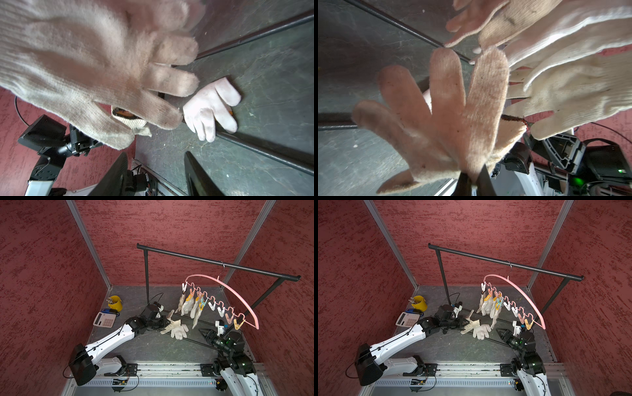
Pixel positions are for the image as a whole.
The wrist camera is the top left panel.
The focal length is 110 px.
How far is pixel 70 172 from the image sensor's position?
0.653 metres

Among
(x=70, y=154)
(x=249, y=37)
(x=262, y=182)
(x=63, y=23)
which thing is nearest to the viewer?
(x=63, y=23)

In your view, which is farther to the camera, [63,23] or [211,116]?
[211,116]

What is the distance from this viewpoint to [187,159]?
0.296 ft

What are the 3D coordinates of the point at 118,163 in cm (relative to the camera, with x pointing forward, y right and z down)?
(8.6, -2.9, 4.9)

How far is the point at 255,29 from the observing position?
0.217 meters

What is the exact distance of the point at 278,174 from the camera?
0.542ft

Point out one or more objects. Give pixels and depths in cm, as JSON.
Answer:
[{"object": "floor glove", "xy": [212, 108], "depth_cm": 25.5}]

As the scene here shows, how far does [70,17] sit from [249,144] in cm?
29.1

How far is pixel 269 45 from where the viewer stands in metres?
0.195

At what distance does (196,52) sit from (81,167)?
890 millimetres

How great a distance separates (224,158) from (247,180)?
0.047m

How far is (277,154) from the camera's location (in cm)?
16.7

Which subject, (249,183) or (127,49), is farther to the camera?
(249,183)

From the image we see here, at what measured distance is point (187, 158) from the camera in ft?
0.293

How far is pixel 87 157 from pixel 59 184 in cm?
16.1

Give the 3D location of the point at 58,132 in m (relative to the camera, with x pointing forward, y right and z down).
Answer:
(0.277, -0.243, 0.085)

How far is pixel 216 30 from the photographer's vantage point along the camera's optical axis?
29.9cm
